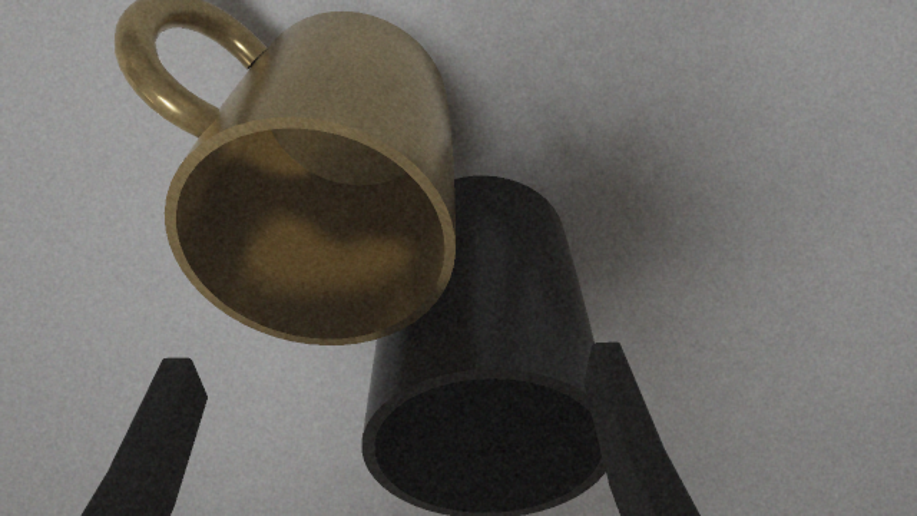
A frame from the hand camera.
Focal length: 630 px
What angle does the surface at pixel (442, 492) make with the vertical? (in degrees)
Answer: 0
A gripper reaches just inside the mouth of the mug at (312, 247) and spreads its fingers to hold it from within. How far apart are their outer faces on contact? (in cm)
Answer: 7.4
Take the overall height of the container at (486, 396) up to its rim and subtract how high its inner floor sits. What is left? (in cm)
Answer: 10.3
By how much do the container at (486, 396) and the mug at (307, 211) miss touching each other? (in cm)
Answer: 0.5
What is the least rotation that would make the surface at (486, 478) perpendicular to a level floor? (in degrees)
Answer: 0
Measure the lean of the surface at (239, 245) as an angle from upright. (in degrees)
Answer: 1
